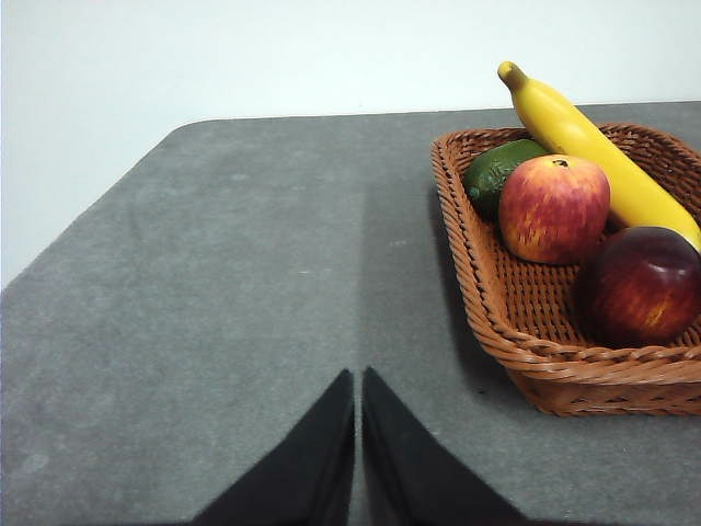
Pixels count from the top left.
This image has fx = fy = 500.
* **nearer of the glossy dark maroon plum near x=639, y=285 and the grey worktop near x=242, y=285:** The glossy dark maroon plum
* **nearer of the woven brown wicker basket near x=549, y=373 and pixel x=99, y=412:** The woven brown wicker basket near x=549, y=373
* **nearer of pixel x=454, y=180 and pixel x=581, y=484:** Pixel x=581, y=484
